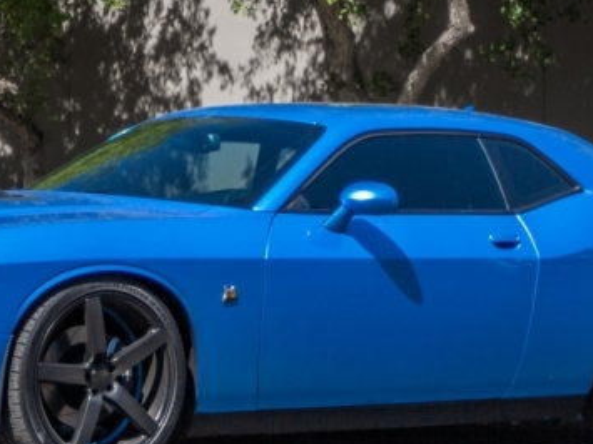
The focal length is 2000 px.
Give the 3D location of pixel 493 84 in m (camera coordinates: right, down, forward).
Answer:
(1.80, -1.26, 18.33)

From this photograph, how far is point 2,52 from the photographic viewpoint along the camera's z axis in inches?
819

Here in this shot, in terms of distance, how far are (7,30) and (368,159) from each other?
12819mm

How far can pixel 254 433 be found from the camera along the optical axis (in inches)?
299

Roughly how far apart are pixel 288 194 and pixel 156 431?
110 cm

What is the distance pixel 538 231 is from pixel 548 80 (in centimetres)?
992

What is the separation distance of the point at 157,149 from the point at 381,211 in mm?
1150

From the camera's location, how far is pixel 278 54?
63.2 feet

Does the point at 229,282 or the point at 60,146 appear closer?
the point at 229,282

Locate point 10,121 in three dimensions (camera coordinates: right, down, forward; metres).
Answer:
(-2.86, -1.01, 19.92)

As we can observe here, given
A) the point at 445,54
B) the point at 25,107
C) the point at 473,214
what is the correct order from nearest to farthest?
the point at 473,214 → the point at 445,54 → the point at 25,107

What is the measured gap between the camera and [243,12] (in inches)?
750

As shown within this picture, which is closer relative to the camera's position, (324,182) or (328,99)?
(324,182)

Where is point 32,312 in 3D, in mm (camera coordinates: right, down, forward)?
(-925, 319, 6984)

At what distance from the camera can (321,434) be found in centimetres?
884

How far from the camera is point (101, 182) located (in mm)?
8203

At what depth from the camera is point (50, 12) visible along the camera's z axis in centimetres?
1881

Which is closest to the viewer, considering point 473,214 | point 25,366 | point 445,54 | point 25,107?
point 25,366

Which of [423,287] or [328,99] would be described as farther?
[328,99]

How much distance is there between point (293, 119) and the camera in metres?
8.25

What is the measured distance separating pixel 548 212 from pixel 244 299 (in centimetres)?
161

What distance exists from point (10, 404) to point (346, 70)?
10.6m

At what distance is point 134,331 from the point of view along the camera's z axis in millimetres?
7277
